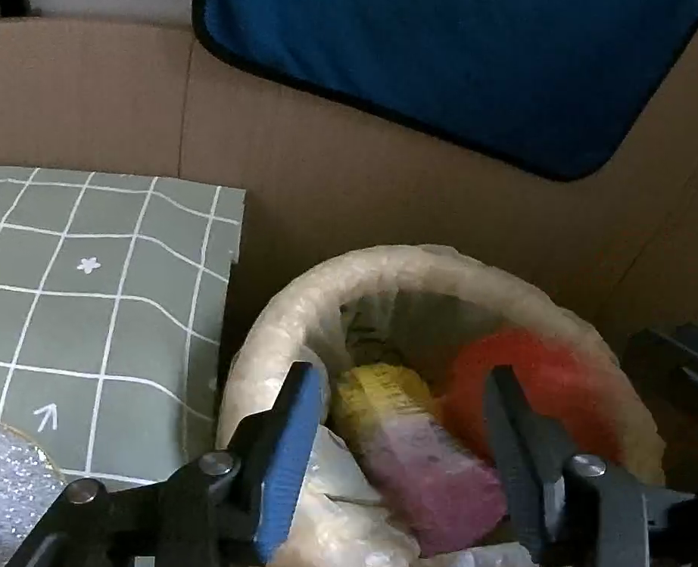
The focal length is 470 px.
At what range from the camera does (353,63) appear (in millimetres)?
277

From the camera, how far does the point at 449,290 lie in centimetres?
28.5

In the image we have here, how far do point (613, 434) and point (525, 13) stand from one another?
0.276m

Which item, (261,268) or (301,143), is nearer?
(301,143)

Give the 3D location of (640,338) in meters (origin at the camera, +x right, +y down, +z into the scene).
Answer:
(0.097, 0.020, 0.134)

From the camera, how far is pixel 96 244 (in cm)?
24.9

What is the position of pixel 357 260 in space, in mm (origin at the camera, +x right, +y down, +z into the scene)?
(5, -13, 262)

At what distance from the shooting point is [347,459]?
0.178m

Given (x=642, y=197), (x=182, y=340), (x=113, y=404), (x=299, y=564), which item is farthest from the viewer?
(x=642, y=197)

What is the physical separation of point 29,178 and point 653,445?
43.7cm

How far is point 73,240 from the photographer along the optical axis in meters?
0.246

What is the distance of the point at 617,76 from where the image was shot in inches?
11.96

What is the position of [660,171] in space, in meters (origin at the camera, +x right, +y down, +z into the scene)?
(0.287, -0.101, 0.353)

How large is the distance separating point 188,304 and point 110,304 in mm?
45

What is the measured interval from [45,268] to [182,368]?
0.103 meters

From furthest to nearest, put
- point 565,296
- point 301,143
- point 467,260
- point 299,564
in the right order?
point 565,296
point 301,143
point 467,260
point 299,564

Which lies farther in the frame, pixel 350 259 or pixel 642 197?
pixel 642 197

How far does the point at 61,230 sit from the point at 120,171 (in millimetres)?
77

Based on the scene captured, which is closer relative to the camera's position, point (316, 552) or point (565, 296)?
point (316, 552)

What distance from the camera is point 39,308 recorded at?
206mm

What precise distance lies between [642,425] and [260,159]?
305 mm

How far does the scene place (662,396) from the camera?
125 mm

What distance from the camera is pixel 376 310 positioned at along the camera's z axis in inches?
10.96
